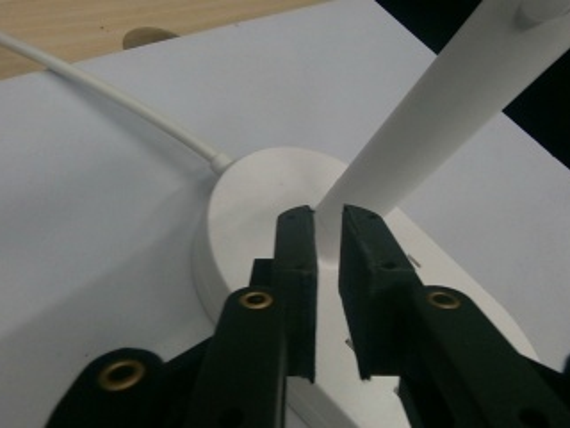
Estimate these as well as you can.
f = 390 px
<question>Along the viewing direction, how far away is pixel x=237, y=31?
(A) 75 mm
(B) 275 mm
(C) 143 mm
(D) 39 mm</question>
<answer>B</answer>
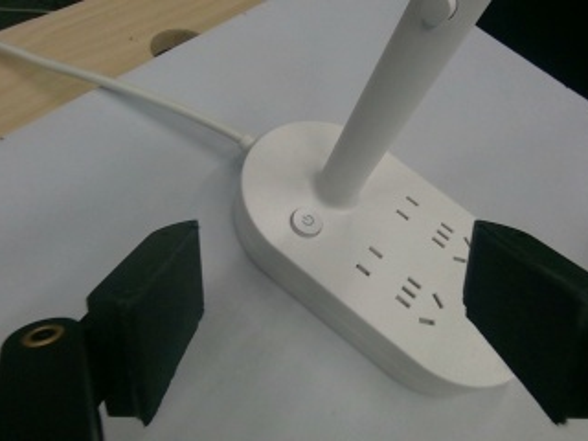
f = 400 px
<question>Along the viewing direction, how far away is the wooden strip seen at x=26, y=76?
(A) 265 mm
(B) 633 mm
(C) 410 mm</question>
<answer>A</answer>
